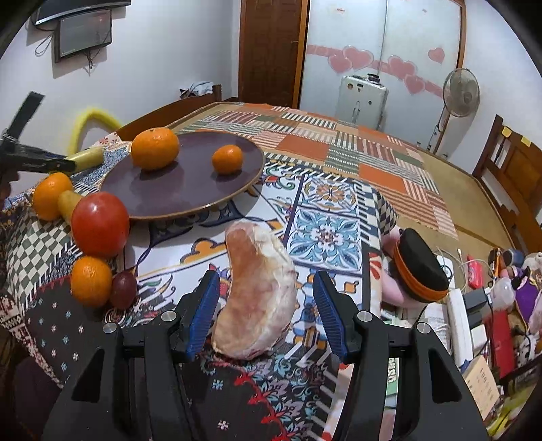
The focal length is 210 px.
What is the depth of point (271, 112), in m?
1.063
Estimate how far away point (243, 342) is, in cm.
10.0
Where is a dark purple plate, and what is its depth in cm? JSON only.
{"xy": [189, 186], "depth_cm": 21.1}
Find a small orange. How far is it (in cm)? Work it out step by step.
Position in the image: (226, 159)
Edges: (212, 163), (242, 156)
Apparent size = √((242 - 212)² + (163 - 156)²) = 31 px
Physical size ≈ 3.2 cm
Distance from the camera = focal length · physical size / apparent size = 210 · 3.2 / 31 = 21.7 cm
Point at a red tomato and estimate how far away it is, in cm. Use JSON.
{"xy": [100, 221], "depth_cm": 10.6}
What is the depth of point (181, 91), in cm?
160.1
